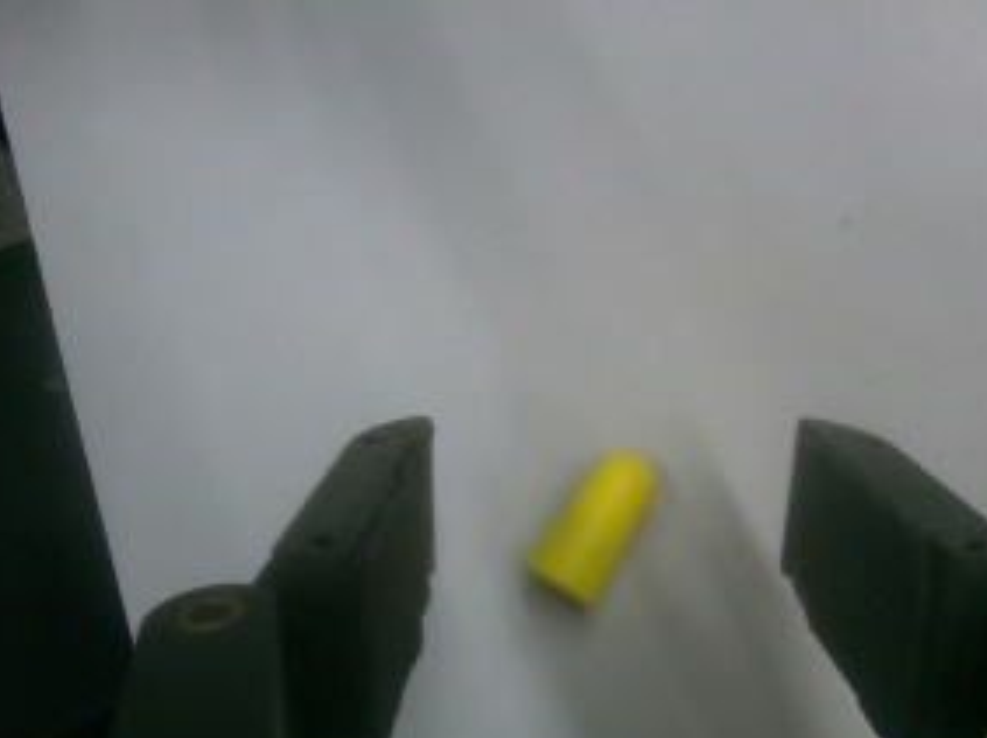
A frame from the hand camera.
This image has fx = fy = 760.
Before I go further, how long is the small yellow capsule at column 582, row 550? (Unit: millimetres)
25 millimetres or so.
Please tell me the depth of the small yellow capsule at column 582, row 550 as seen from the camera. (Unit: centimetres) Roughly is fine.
The depth is 11 centimetres.
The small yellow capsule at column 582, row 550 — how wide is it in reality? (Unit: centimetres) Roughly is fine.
About 1 centimetre.
